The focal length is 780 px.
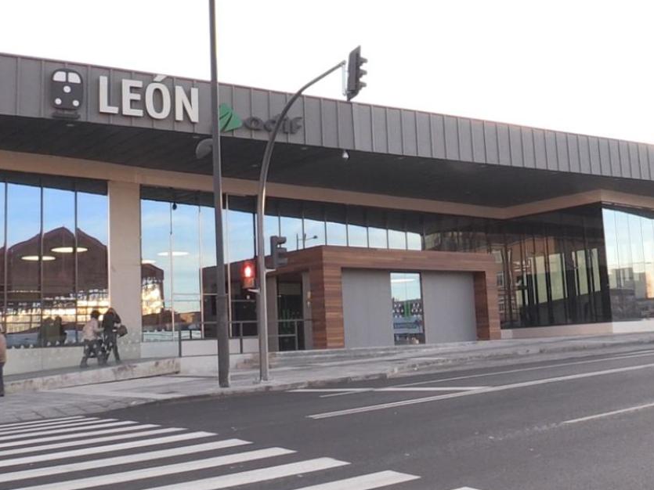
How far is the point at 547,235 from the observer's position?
36.9m

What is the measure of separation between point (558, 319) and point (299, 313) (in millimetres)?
13384

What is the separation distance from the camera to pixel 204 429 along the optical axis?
11.8 metres

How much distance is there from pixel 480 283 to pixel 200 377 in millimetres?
15674

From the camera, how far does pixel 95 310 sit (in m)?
24.9

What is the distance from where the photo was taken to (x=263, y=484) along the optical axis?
7.51m

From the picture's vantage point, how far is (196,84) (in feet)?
73.7

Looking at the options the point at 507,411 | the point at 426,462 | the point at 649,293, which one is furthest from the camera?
the point at 649,293

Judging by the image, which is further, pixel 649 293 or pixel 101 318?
pixel 649 293

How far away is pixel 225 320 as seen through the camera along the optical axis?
734 inches

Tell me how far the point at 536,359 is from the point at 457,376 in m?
5.84

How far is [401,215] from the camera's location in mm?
34337

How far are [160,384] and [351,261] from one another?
34.5 ft

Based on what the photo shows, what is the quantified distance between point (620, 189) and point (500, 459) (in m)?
29.7

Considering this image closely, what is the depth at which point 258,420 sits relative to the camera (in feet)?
40.9

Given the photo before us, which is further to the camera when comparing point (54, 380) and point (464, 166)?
point (464, 166)

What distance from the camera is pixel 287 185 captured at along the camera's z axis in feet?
99.6

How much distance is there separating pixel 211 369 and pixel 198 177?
723cm

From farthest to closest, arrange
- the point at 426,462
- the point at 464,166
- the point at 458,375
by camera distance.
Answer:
the point at 464,166 > the point at 458,375 > the point at 426,462

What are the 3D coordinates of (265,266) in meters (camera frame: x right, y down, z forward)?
(-1.62, 0.56, 20.52)

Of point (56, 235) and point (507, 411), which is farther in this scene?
point (56, 235)

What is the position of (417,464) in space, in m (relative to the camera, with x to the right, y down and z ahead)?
(0.95, 2.29, 8.20)

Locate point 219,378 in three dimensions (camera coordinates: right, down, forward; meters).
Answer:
(-2.51, 3.12, 18.34)
